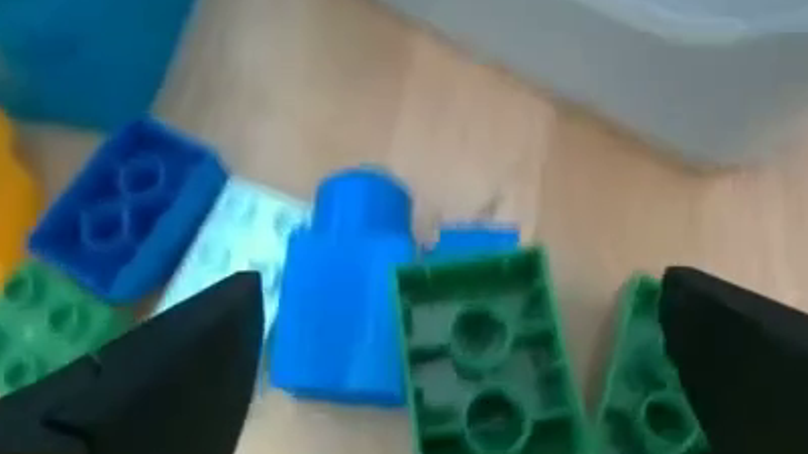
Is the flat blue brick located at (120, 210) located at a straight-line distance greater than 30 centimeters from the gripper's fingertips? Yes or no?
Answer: no
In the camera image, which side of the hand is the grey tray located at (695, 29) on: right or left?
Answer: right
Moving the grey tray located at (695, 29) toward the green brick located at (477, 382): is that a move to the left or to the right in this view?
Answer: left
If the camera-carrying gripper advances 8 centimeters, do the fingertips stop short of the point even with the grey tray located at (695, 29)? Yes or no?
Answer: no
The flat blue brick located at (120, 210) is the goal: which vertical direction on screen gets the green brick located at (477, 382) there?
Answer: up
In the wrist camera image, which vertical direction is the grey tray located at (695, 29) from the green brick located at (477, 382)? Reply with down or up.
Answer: up
